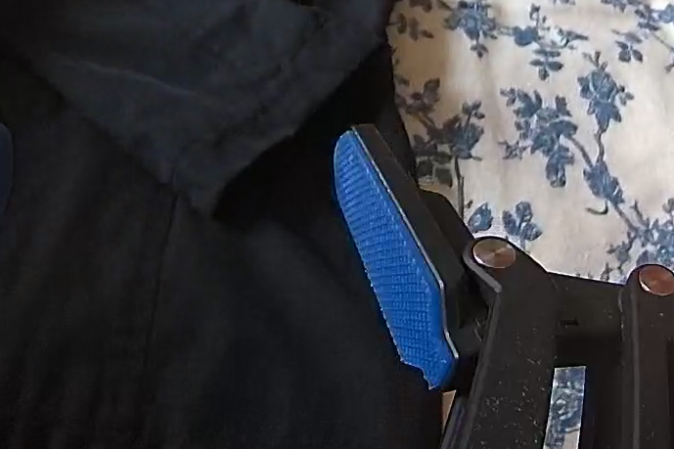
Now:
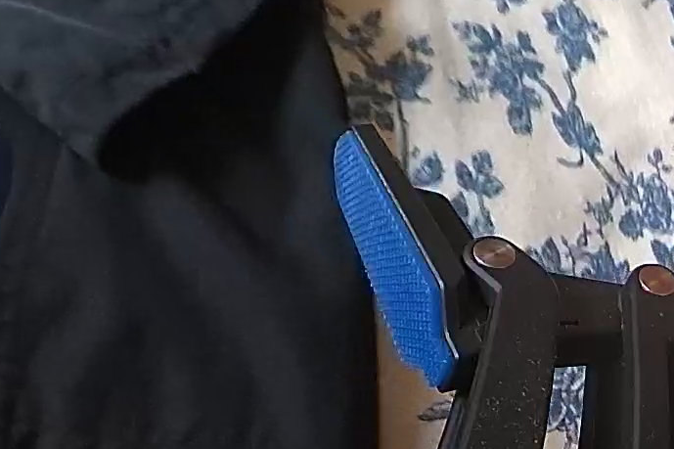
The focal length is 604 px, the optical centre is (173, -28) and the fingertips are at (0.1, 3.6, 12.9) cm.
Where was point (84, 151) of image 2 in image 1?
[201, 206]
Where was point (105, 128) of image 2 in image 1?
[220, 187]
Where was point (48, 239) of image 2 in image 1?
[170, 281]
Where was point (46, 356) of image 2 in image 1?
[171, 379]
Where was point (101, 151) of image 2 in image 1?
[216, 206]
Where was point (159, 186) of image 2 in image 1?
[263, 234]
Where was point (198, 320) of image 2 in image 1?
[296, 344]
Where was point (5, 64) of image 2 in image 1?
[122, 128]
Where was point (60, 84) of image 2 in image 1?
[175, 147]
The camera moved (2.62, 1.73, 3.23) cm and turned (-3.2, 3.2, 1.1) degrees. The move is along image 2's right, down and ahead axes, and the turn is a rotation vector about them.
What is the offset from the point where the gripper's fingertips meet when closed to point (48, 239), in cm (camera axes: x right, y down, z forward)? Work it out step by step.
Match in image 1: (170, 281)
Lens distortion: too large to triangulate
Estimated depth ≈ 16.0 cm
Right of the camera ≈ -3.6 cm
Down from the camera ≈ 7.7 cm
From the fingertips = (right, down, depth) - fingertips = (-3.6, 7.7, 16.0) - (0.1, 3.6, 12.9) = (-3.7, 4.1, 3.1) cm
If I closed now, would that point be between the fingertips? no
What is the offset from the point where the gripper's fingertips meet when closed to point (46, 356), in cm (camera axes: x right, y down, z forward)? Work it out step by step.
Match in image 1: (171, 379)
Lens distortion: too large to triangulate
Estimated depth ≈ 13.6 cm
Right of the camera ≈ -3.4 cm
Down from the camera ≈ 10.4 cm
From the fingertips = (right, down, depth) - fingertips = (-3.4, 10.4, 13.6) - (0.1, 3.6, 12.9) = (-3.5, 6.8, 0.7) cm
If I closed now, would that point be between the fingertips? no
